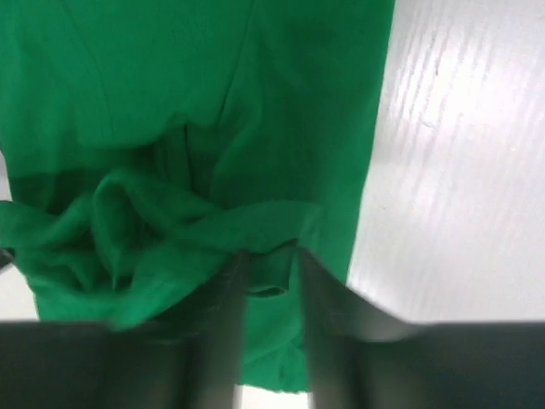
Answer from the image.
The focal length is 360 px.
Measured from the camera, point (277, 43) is 15 centimetres away.
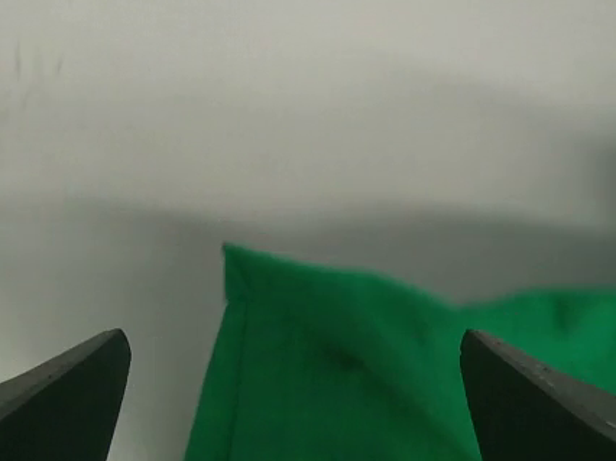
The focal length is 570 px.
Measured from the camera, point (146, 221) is 32 centimetres away.
